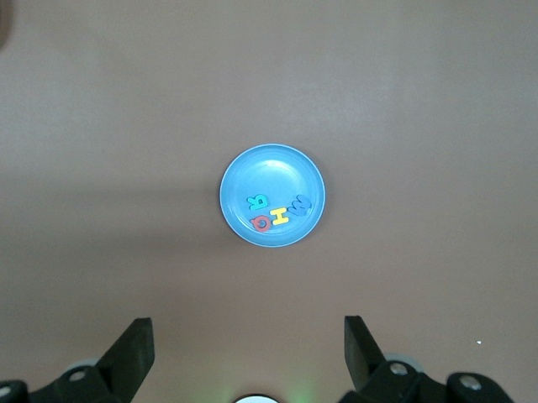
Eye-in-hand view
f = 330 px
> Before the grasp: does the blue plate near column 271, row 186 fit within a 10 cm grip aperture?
no
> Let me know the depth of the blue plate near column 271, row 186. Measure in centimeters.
62.5 cm
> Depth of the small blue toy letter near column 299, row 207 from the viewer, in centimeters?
62.8 cm
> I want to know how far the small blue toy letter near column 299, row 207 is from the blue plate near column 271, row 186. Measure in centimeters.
6.7 cm
